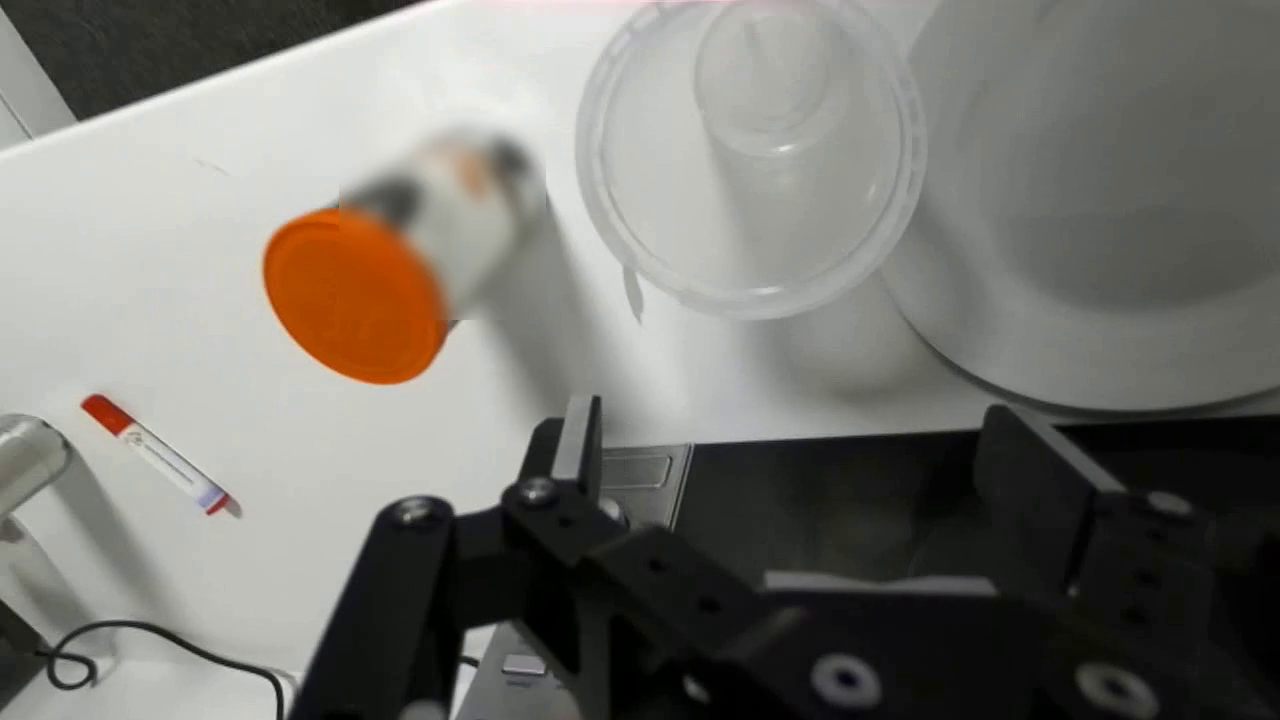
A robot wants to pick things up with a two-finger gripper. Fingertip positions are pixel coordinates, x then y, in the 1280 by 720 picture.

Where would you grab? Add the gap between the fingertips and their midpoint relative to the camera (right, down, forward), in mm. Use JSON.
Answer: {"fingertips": [[311, 189], [461, 349]], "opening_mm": 90, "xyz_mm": [-104, -37, 297]}

